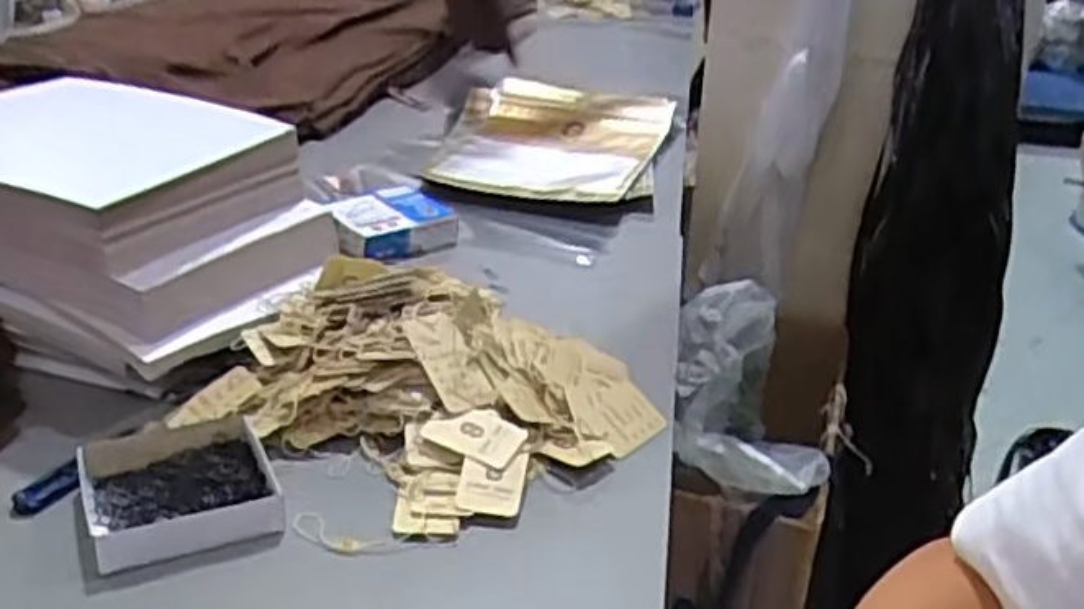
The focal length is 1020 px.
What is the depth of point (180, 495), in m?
0.605
